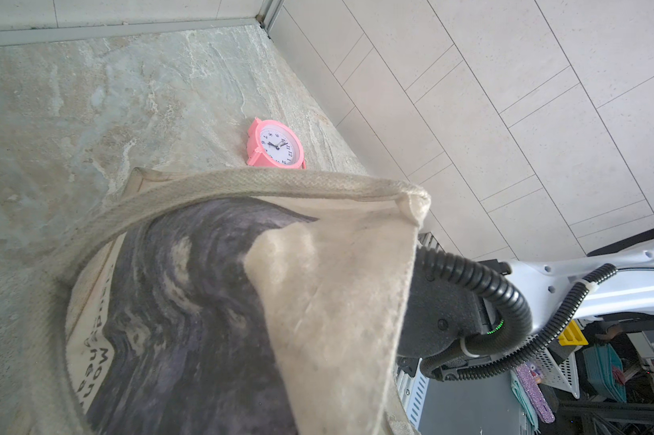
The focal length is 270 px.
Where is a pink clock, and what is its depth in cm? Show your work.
Location: (274, 148)
Endpoints: (247, 141), (301, 145)
Span in pixels = √((301 - 247)² + (145 - 141)²) = 54 px
Actual span ≈ 10.9 cm
Depth = focal length · actual span / span in pixels = 270 · 10.9 / 54 = 54.5 cm
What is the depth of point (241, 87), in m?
0.548
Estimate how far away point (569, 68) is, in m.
0.500
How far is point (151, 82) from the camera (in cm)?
42.8
